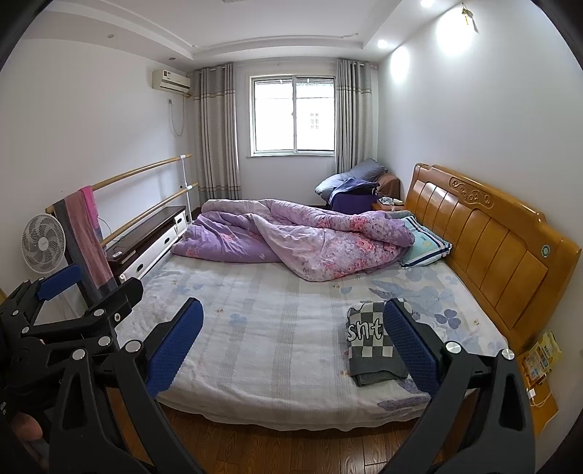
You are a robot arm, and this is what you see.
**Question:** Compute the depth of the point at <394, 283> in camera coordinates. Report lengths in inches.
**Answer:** 46.2in

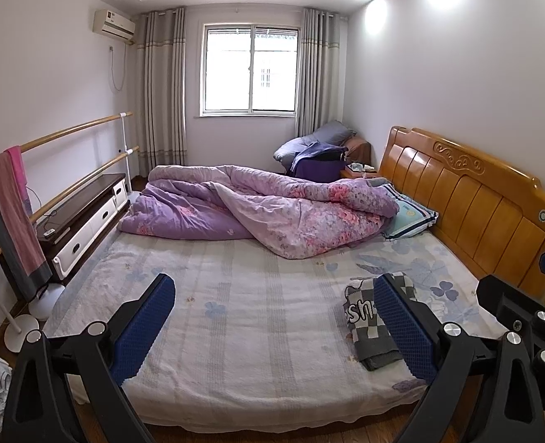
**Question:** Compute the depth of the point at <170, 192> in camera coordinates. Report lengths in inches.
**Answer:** 64.5in

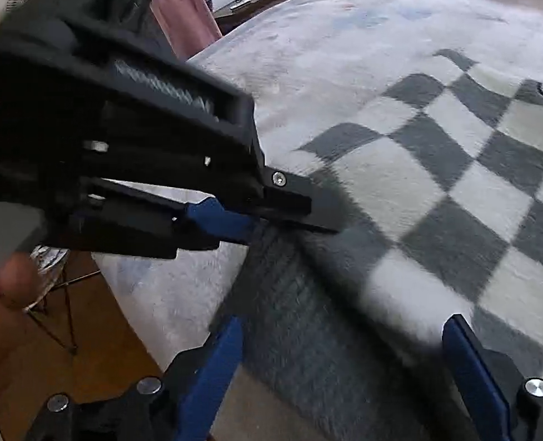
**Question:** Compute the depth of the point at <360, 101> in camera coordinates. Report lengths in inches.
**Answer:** 14.0in

